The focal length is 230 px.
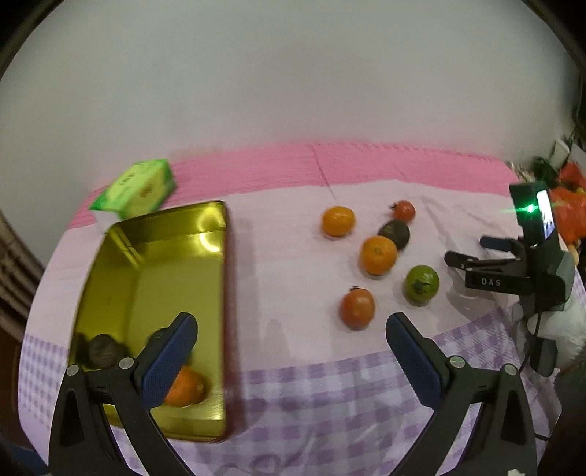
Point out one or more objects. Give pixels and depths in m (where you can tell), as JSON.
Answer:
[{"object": "dark round fruit", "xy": [104, 353]}, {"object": "orange", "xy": [184, 391], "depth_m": 0.135}, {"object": "gold tin", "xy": [216, 293]}]

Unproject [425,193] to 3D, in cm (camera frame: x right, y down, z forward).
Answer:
(21.9, -9.2, 31.5)

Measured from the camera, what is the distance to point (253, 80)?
31.5 centimetres

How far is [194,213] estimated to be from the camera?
0.25 m

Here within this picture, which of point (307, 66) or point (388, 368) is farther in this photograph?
point (307, 66)

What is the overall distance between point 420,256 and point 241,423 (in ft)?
0.86

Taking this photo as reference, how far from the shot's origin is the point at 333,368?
171 mm

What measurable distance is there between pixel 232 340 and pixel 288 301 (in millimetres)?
66

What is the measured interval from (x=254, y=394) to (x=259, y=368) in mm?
25

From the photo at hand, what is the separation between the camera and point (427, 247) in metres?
0.25

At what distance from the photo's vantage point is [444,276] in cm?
22.4

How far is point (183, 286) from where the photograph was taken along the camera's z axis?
227 millimetres

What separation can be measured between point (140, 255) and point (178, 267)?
0.07 metres

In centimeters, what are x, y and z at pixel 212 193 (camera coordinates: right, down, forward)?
(-12.7, -8.9, 33.7)

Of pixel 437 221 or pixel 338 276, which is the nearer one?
pixel 338 276

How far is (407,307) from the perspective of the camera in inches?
8.04

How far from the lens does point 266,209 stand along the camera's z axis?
0.30 meters
